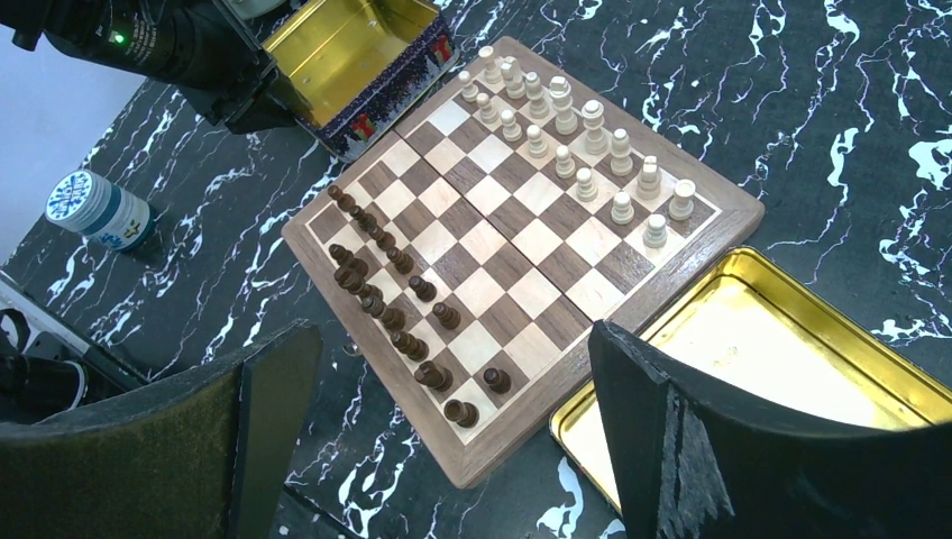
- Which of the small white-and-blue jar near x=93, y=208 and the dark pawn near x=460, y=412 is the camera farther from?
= small white-and-blue jar
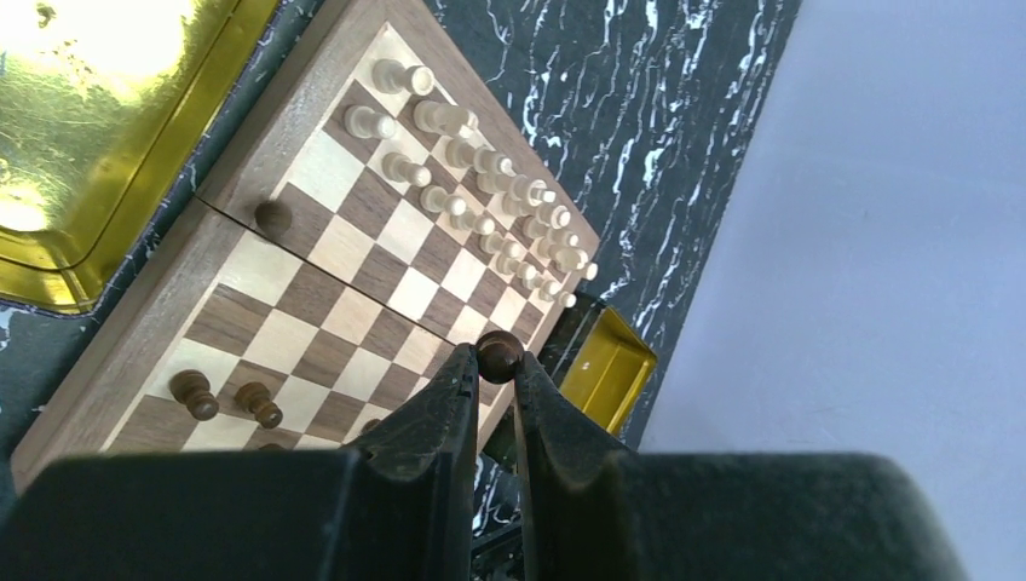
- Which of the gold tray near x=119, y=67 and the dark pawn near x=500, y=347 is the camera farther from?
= gold tray
